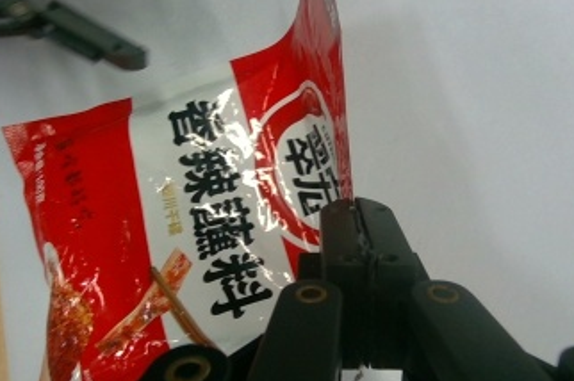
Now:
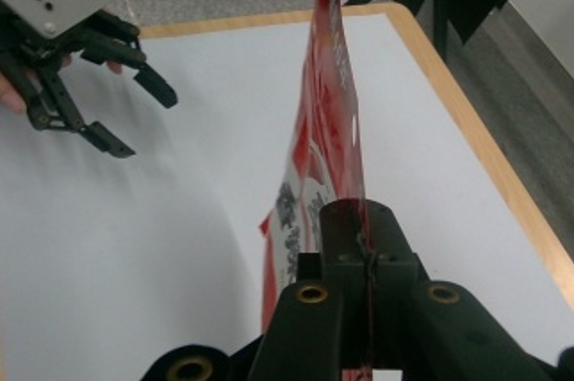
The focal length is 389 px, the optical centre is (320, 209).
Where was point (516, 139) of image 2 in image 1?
out of view
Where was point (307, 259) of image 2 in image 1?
on the gripper
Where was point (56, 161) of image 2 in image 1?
[71, 86]
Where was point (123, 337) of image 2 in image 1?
hidden
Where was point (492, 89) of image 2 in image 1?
out of view
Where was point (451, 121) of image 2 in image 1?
out of view
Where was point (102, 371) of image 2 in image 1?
out of view
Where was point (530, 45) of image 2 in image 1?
out of view
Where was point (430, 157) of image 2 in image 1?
out of view
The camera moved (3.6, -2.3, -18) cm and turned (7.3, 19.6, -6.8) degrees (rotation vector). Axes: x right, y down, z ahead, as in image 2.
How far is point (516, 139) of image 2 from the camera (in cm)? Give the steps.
In image 1: out of view, so can't triangulate
Depth by eye ≈ 143.0 cm
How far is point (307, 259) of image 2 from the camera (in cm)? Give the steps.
In image 1: it moves with the camera, so can't triangulate
Depth by eye ≈ 9.5 cm
